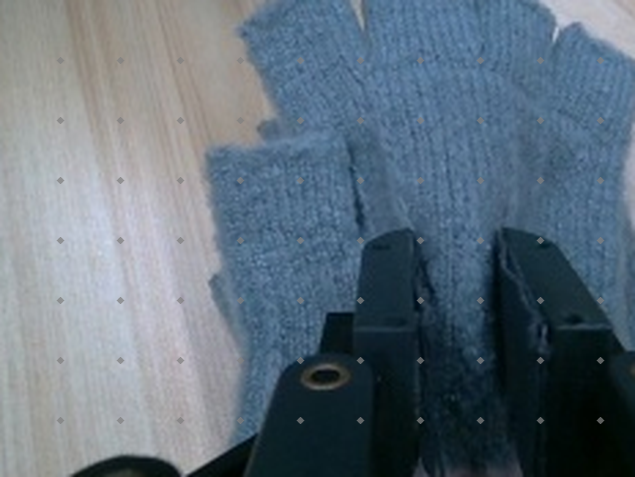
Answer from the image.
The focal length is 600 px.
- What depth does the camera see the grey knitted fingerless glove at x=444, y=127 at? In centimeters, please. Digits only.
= 10.0
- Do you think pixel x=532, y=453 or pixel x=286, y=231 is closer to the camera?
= pixel x=532, y=453
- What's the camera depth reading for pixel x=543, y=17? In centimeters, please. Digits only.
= 12.6
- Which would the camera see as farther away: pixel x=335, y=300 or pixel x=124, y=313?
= pixel x=124, y=313
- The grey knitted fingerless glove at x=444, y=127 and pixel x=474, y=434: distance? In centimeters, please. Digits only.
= 5.1
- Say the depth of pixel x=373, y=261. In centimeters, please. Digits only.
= 9.0
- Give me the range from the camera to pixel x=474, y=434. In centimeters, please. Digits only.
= 9.3
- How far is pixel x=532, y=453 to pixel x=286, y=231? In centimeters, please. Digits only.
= 5.9
